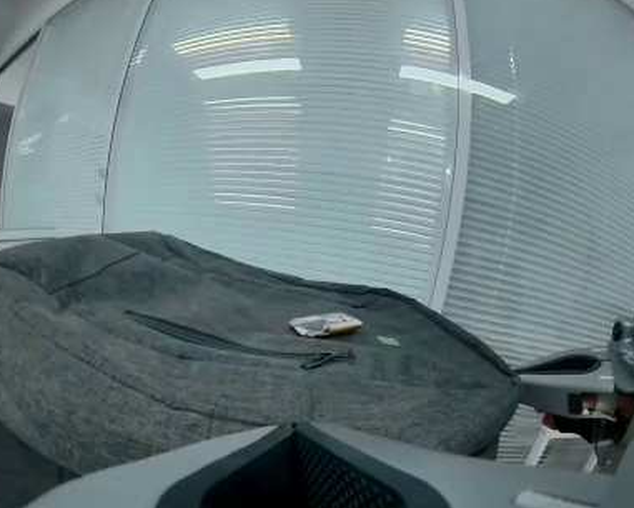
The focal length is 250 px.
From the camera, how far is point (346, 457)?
0.065 metres

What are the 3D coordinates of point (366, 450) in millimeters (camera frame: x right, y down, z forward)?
(19, 67, 70)

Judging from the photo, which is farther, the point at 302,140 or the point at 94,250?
the point at 302,140

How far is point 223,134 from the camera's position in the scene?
2.276ft

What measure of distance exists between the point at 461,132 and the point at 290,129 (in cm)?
44.0

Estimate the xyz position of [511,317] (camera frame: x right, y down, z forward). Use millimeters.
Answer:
(539, 150, 590)

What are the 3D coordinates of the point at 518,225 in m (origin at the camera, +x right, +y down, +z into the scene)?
(0.534, -0.095, 0.591)

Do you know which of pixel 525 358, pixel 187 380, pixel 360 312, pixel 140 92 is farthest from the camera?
pixel 140 92

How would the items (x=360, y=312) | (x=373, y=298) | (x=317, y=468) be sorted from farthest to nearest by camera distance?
(x=373, y=298) > (x=360, y=312) > (x=317, y=468)

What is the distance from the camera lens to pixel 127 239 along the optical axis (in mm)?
253

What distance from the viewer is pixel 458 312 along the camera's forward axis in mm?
609

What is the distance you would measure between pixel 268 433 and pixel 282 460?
0.012 metres

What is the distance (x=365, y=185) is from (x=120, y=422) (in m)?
0.664

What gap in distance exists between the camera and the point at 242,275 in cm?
34.2

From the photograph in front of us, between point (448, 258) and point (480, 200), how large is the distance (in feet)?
0.590

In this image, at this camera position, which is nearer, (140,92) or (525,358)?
(525,358)

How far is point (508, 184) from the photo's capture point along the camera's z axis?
1.947 feet

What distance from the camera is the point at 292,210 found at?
67.6 centimetres

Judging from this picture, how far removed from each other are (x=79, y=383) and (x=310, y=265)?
2.008 feet

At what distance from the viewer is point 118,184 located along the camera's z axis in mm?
743

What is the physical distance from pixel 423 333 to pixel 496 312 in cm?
49.1

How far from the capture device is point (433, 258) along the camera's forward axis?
0.626m

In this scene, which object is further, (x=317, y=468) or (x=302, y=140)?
(x=302, y=140)
